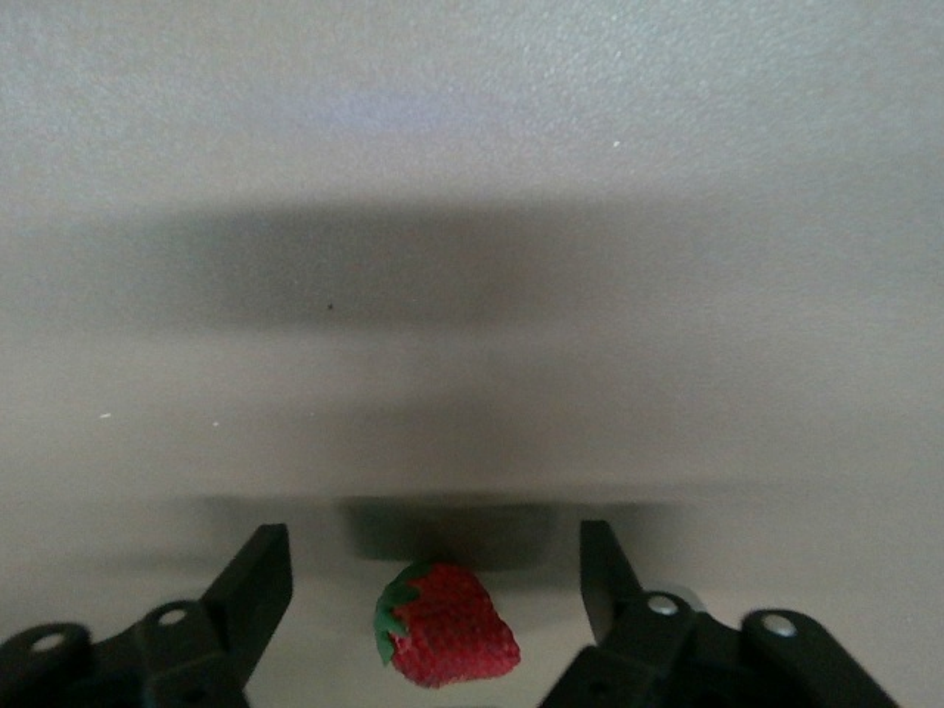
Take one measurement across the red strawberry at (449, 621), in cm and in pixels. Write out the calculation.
Physical span ~ 3.2 cm
Edge pixels: (377, 634), (496, 614)
Span in pixels = sqrt((496 - 377)**2 + (634 - 614)**2) = 121 px
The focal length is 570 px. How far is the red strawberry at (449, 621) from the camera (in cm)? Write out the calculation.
Depth = focal length * physical span / span in pixels = 570 * 3.2 / 121 = 15.1 cm
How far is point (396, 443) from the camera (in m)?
0.151
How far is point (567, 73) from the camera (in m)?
0.120
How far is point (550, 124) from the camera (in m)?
0.123
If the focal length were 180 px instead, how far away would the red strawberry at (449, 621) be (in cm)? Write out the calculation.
Depth = focal length * physical span / span in pixels = 180 * 3.2 / 121 = 4.8 cm
